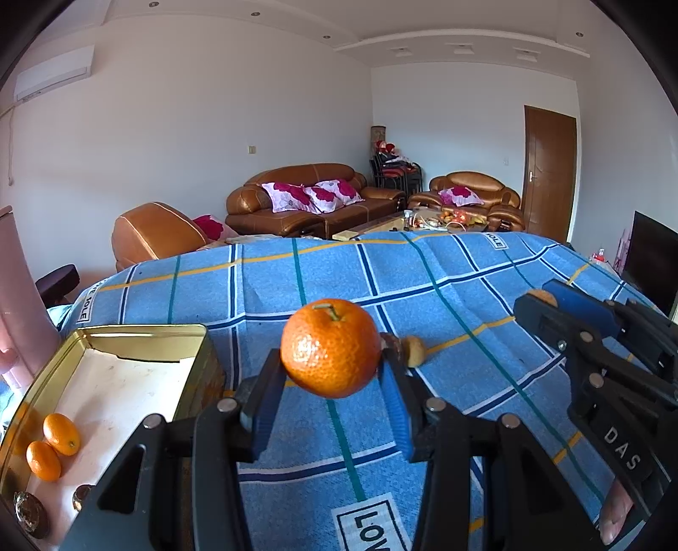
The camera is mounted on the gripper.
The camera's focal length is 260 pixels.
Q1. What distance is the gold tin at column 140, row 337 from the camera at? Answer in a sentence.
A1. The scene depth at the gold tin at column 140, row 337 is 19.9 cm.

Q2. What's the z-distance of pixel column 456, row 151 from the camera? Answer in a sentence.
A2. In camera coordinates, pixel column 456, row 151 has a depth of 325.6 cm.

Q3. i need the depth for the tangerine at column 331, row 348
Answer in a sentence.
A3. The tangerine at column 331, row 348 appears at a camera distance of 9.7 cm.

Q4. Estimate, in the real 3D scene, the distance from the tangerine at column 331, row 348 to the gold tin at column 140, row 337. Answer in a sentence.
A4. distance from the tangerine at column 331, row 348 to the gold tin at column 140, row 337 is roughly 21.4 cm

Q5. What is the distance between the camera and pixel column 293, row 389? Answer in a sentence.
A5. The camera is separated from pixel column 293, row 389 by 19.9 cm.

